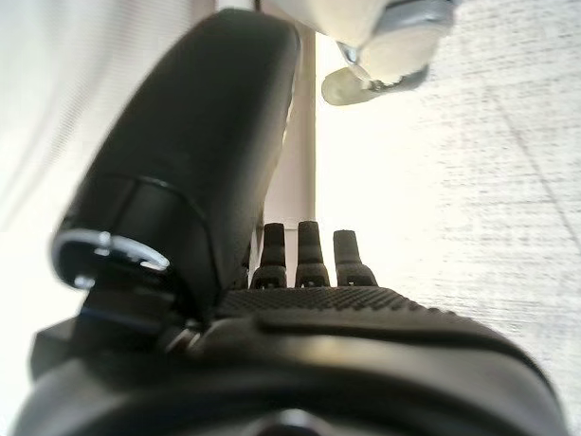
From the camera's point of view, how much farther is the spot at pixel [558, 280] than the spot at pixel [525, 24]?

Roughly 7.5cm

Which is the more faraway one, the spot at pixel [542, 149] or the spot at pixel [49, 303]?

The spot at pixel [542, 149]

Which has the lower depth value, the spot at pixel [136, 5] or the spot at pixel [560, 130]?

The spot at pixel [136, 5]

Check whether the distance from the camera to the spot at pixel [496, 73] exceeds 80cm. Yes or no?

No

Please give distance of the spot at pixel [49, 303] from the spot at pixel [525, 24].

Roughly 87.2cm

